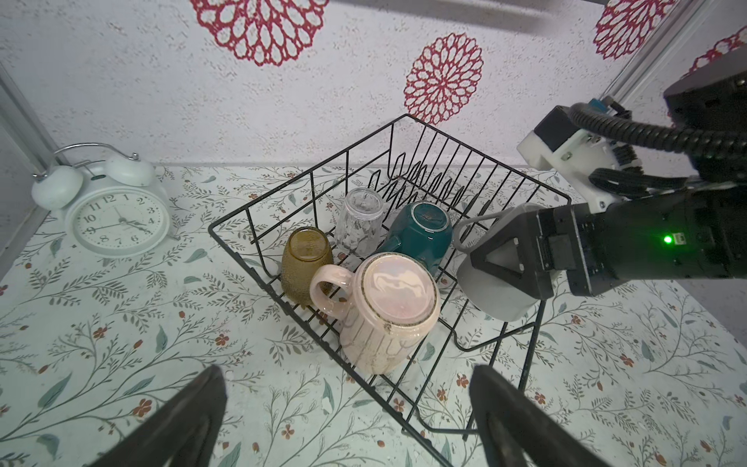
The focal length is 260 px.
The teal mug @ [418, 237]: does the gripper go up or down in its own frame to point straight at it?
down
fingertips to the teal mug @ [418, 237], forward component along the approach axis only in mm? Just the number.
202
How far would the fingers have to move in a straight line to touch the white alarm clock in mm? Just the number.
359
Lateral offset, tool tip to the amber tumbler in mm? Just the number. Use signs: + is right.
-54
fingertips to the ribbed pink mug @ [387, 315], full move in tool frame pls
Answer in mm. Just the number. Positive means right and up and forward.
+27, -72, +106
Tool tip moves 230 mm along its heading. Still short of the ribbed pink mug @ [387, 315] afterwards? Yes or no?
no
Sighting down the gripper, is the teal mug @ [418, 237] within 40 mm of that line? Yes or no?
no
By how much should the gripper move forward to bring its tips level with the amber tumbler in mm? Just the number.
192
